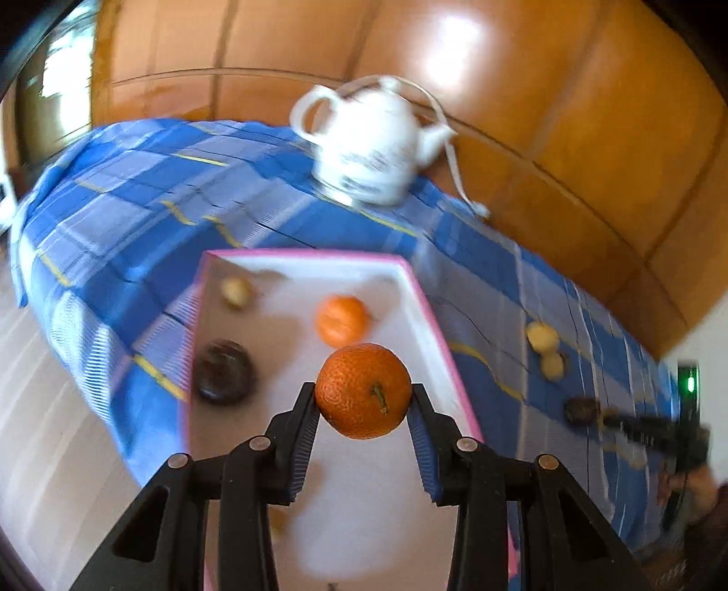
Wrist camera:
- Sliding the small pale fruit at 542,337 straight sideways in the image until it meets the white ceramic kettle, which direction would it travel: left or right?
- left
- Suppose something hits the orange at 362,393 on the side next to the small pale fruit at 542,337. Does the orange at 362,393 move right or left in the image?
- left
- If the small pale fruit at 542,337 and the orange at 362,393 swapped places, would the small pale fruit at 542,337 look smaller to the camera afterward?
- no
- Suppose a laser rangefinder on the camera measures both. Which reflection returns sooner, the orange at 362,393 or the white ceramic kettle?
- the orange
